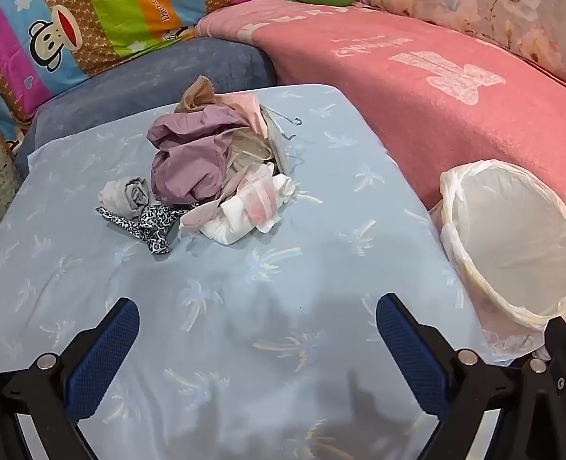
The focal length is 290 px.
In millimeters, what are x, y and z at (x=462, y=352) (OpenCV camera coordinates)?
(55, 38, 71)

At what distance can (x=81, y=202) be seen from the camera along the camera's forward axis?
0.351 meters

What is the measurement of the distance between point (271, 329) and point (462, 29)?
1.166 m

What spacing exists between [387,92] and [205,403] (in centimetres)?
54.3

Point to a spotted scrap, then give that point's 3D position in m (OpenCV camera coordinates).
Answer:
[153, 227], at (-0.130, -0.002, 0.271)

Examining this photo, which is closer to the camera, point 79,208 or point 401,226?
point 401,226

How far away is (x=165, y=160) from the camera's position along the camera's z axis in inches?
10.91

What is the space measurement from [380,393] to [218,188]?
0.240 metres

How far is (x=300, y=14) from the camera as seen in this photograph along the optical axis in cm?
78.1

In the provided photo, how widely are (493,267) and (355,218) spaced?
1.114ft

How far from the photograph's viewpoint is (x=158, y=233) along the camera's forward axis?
273mm

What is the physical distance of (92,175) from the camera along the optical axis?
15.35 inches

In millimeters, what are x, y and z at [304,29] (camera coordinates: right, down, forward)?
(70, -543, 656)

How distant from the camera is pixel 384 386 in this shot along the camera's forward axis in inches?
7.78

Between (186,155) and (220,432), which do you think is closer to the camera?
(220,432)

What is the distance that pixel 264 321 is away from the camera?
240mm

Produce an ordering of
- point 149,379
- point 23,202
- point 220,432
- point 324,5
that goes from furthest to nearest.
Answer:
point 324,5
point 23,202
point 149,379
point 220,432

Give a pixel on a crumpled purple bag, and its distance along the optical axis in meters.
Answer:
(190, 155), 0.267 meters

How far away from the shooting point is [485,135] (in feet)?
1.181
